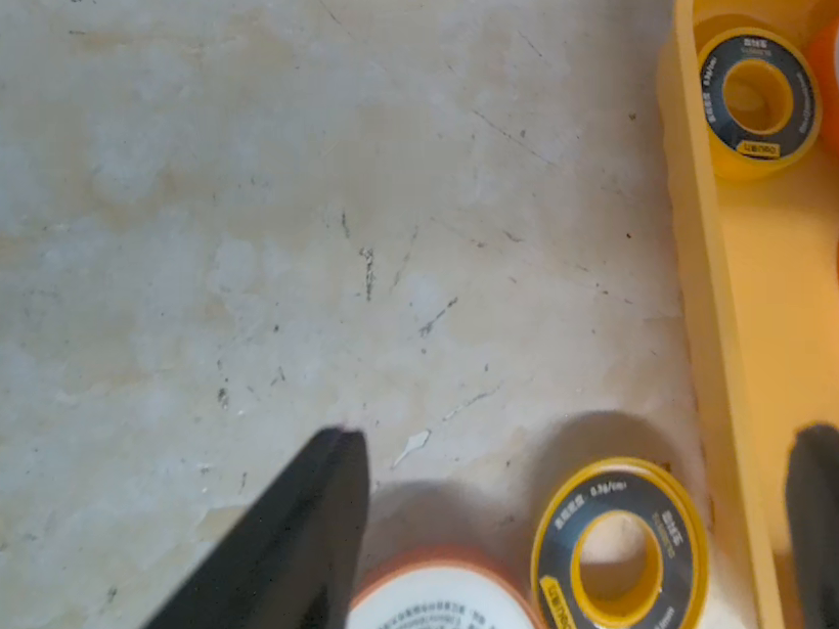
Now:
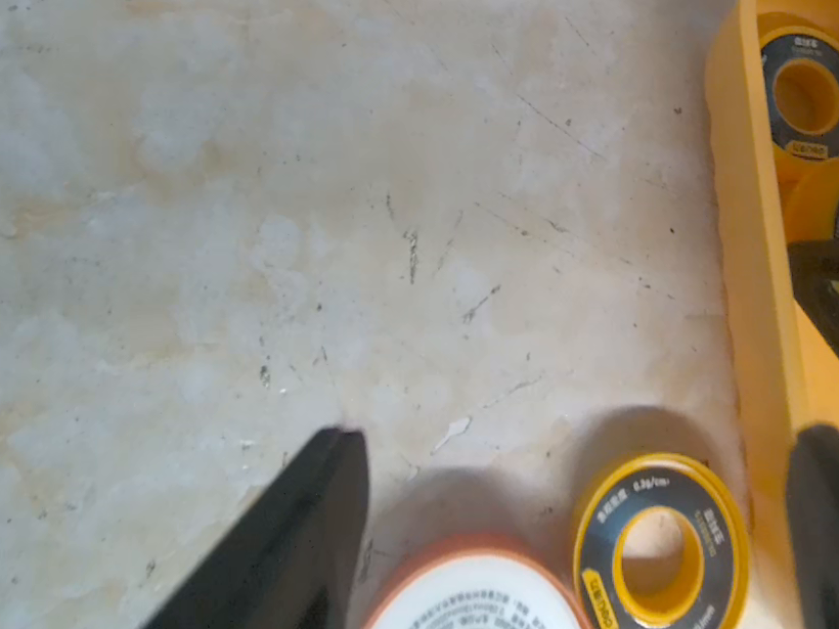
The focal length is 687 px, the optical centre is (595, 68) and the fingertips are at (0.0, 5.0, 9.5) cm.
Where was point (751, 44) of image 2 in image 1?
[688, 48]
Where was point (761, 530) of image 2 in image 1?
[721, 530]
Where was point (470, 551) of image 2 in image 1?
[428, 563]
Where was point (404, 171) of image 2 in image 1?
[359, 189]
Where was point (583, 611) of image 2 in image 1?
[541, 618]
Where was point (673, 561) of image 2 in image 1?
[635, 564]
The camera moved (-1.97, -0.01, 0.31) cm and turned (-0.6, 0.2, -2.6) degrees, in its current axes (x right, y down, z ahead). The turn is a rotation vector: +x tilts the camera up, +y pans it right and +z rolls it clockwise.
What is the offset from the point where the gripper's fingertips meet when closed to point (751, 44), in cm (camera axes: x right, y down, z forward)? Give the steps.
In image 1: (688, 48)
Lens distortion: small
With the camera's turn undone = (688, 48) rotated by (0.6, -0.2, 2.6) degrees = (687, 45)
Shift in x = 687 - 751 = -64 px
Pixels from centre = 687 - 595 = 92 px
Depth = (focal length * move right - pixels from centre * move ahead) / shift = (687 * (-1.97) - 92 * 0.31) / (-64) = (-1353.39 - 28.52) / (-64) = -1381.91 / (-64) = 21.6 cm
Right of the camera = (x - centre x) * depth / focal length = (751 - 595) * 21.6 / 687 = 4.9 cm
Down from the camera = (y - centre y) * depth / focal length = (44 - 68) * 21.6 / 687 = -0.8 cm
Offset = (right, down, depth) - fingertips = (4.9, -0.8, 21.6) - (0.0, 5.0, 9.5) = (4.9, -5.8, 12.1) cm
Would the fingertips close on that exact spot? no
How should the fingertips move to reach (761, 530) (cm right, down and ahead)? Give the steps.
In image 1: (721, 530)
Lens distortion: small
With the camera's turn undone = (721, 530) rotated by (0.6, -0.2, 2.6) degrees = (697, 524)
Shift in x = 697 - 761 = -64 px
Pixels from centre = 697 - 595 = 102 px
Depth = (focal length * move right - pixels from centre * move ahead) / shift = (687 * (-1.97) - 102 * 0.31) / (-64) = (-1353.39 - 31.62) / (-64) = -1385.01 / (-64) = 21.6 cm
Right of the camera ≈ 5.3 cm
Down from the camera ≈ 13.6 cm
Offset = (right, down, depth) - fingertips = (5.3, 13.6, 21.6) - (0.0, 5.0, 9.5) = (5.3, 8.6, 12.1) cm
Would the fingertips close on that exact spot? no
